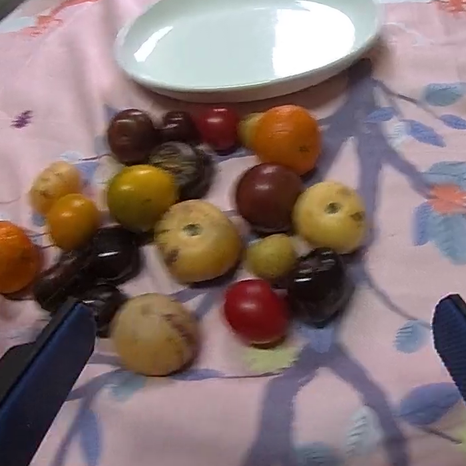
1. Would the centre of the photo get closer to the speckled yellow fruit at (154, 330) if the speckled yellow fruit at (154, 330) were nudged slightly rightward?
yes
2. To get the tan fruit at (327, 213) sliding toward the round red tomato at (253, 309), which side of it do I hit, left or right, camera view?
right
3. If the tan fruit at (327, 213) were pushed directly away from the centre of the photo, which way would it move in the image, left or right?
right
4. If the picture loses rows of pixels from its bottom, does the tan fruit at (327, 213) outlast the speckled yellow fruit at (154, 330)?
yes
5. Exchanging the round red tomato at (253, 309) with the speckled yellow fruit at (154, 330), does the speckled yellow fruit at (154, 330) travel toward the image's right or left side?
right
